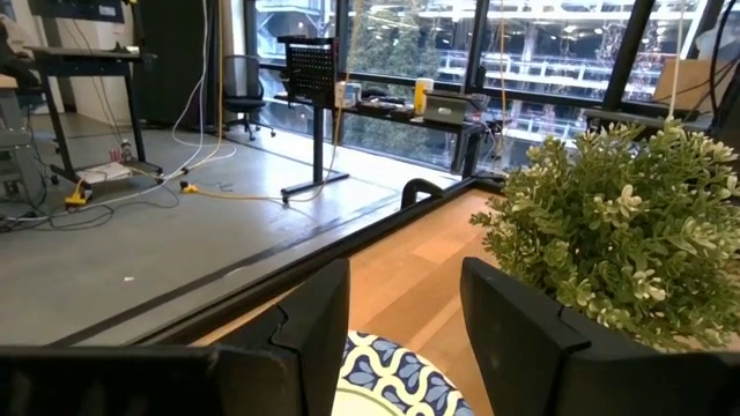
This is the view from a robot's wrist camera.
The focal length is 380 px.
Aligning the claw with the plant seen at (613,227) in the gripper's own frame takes 14.3 cm to the right and 3.5 cm down.
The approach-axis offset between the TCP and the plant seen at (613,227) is 12.4 cm.
